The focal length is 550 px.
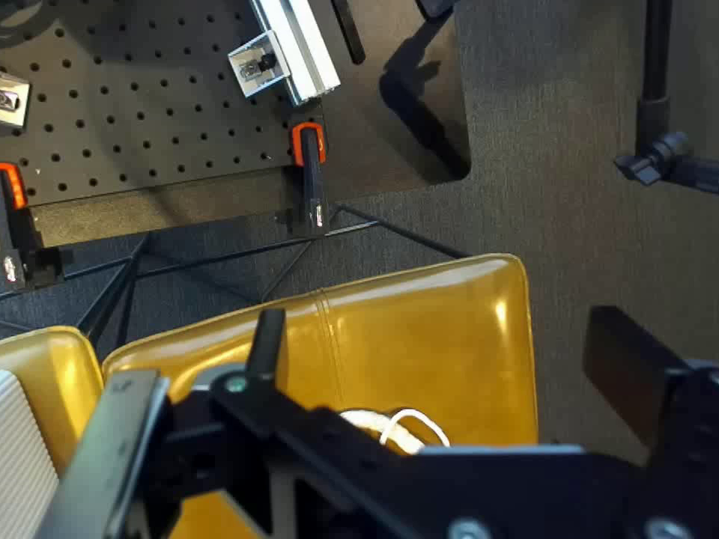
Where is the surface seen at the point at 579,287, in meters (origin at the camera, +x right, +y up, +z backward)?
(0.645, -0.052, -1.639)

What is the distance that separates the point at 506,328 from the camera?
24.81 inches

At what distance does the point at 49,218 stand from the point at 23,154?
0.057 metres

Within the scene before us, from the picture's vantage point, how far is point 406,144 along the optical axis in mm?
571

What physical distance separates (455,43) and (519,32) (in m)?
1.038

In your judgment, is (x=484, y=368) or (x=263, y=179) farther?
(x=484, y=368)

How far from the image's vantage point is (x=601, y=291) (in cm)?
166.4

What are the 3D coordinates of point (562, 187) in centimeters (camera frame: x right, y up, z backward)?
(57.5, 23.4, -158.3)

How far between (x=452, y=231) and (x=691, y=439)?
55.97 inches

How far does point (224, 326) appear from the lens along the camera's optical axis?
559mm

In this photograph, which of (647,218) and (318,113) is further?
(647,218)

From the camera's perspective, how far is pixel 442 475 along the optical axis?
0.085m

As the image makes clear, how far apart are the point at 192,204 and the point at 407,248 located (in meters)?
0.995

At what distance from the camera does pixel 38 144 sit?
0.459 metres

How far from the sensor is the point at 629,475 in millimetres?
96

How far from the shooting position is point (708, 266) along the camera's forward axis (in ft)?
5.804

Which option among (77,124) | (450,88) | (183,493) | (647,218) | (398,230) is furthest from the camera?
(647,218)

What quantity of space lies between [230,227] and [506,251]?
76.4cm

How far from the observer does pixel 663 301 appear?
173.5 centimetres

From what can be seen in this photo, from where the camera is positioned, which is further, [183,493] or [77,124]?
[77,124]

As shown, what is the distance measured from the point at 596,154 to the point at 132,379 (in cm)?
169.7

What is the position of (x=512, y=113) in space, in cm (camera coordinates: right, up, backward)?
(41.4, 42.4, -150.6)

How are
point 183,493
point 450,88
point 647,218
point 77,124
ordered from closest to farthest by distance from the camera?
point 183,493 < point 77,124 < point 450,88 < point 647,218
